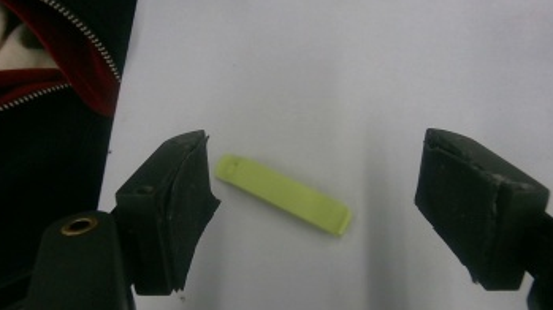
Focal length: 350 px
What is the longest measurement of the bar, in millimeters? Use a full sentence.
Answer:
The length of the bar is about 67 mm.
Planning a pinch grasp on the bar: how wide is it, in millimeters? Use a full sentence.
Answer:
Measured across, the bar comes to 13 mm.
What's the depth of the bar in this frame, in millimeters? Use a full sentence.
Answer:
The bar has a depth from the camera of 146 mm.
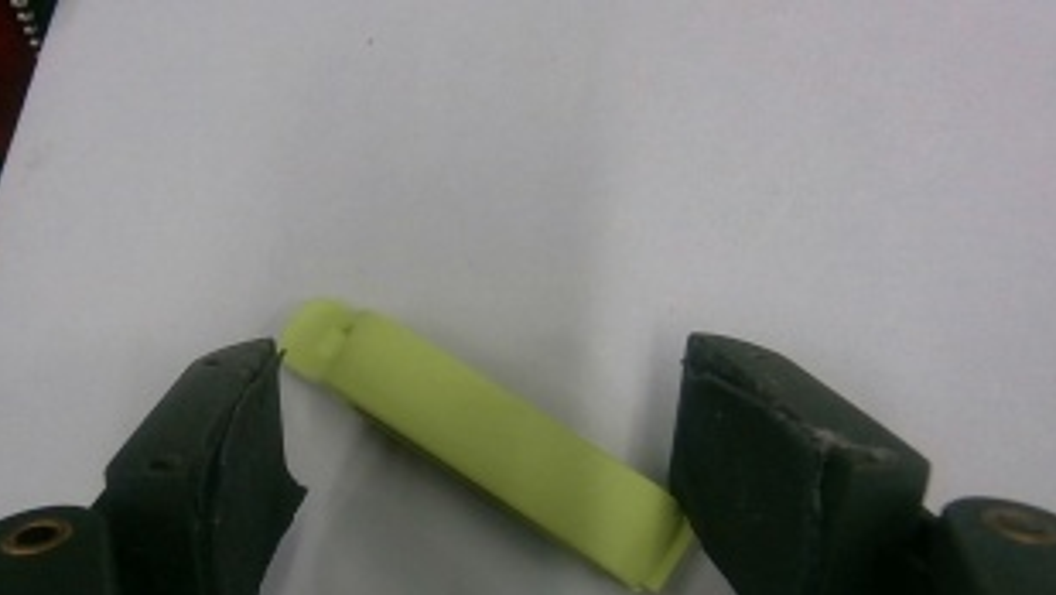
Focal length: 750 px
What is the longest measurement of the lime-green flat stick, in millimeters? Use a full sentence.
Answer:
The length of the lime-green flat stick is about 67 mm.
Planning a pinch grasp on the lime-green flat stick: how wide is it, in millimeters? Use a full sentence.
Answer:
Measured across, the lime-green flat stick comes to 13 mm.
What's the depth of the lime-green flat stick in this frame, in millimeters? Use a full sentence.
Answer:
The lime-green flat stick has a depth from the camera of 99 mm.
